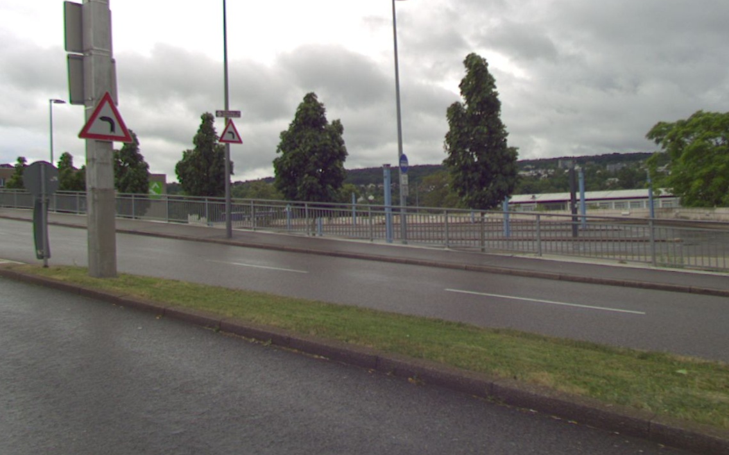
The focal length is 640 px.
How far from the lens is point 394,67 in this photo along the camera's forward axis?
740 inches

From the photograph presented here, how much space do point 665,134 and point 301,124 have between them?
43.1m

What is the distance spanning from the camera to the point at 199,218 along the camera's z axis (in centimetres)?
2369

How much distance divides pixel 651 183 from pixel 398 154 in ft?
144

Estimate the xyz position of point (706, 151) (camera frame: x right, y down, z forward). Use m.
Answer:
(25.15, -5.45, 46.48)

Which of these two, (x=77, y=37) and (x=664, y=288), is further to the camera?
(x=664, y=288)

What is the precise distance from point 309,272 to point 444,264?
307cm

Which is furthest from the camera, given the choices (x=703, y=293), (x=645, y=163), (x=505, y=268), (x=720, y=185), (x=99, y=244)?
(x=645, y=163)

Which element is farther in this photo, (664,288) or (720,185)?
(720,185)

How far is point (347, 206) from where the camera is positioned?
18.1m

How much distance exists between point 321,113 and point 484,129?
6412 millimetres

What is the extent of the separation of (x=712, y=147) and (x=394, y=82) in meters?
37.1

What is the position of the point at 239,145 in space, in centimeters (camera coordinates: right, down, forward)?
(-375, -240, 1908)

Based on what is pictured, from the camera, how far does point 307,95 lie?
68.3 feet

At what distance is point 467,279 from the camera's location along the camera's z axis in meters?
12.2

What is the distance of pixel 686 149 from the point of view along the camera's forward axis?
46.9m

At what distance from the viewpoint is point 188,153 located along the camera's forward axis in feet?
81.9

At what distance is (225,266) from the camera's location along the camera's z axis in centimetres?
1317

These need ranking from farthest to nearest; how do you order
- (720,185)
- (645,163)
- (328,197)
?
(645,163) → (720,185) → (328,197)

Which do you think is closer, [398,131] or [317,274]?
[317,274]

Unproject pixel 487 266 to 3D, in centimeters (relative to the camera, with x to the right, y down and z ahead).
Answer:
(261, 79, 1367)

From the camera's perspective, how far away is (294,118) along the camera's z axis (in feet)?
67.2

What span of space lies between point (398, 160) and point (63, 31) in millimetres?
11091
